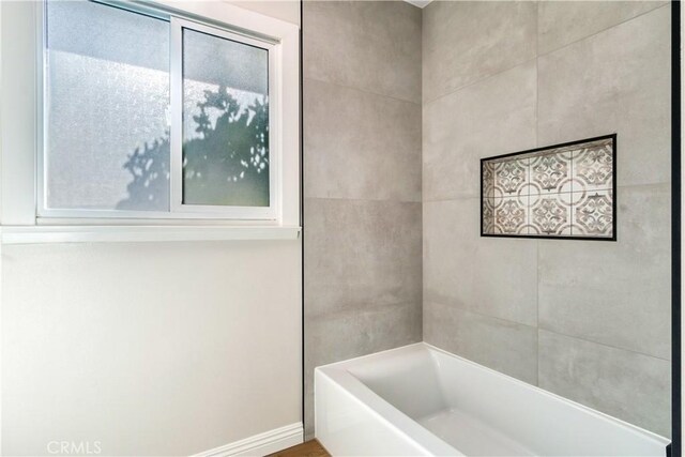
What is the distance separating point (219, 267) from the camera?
1.70 metres

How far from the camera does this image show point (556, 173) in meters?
1.65

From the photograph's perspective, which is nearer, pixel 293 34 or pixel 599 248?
pixel 599 248

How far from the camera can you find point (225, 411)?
1718 mm

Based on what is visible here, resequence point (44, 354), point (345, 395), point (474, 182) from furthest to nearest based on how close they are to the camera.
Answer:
point (474, 182) → point (345, 395) → point (44, 354)

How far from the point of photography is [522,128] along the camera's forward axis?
1778 millimetres

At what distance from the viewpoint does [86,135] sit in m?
1.46

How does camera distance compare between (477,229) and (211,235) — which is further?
(477,229)

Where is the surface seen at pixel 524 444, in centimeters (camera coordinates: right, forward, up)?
(93, 173, -110)

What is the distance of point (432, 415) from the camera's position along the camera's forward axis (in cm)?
209

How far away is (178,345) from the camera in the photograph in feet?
5.28

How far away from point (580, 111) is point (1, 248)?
2462mm

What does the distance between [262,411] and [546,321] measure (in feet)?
5.02

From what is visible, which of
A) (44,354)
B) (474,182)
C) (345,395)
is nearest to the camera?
(44,354)

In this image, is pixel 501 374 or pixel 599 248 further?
pixel 501 374

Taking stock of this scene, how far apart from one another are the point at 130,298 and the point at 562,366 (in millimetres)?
2025

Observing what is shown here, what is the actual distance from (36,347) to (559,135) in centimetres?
244

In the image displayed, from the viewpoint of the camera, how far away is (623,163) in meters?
1.42

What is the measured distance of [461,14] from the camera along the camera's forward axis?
2.09 meters

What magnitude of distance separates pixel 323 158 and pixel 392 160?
502 millimetres

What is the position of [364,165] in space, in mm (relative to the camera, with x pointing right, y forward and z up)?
(136, 2121, 392)

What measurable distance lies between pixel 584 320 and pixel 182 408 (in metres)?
1.91

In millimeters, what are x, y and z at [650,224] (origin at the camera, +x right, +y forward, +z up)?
(1209, 1342, 17)
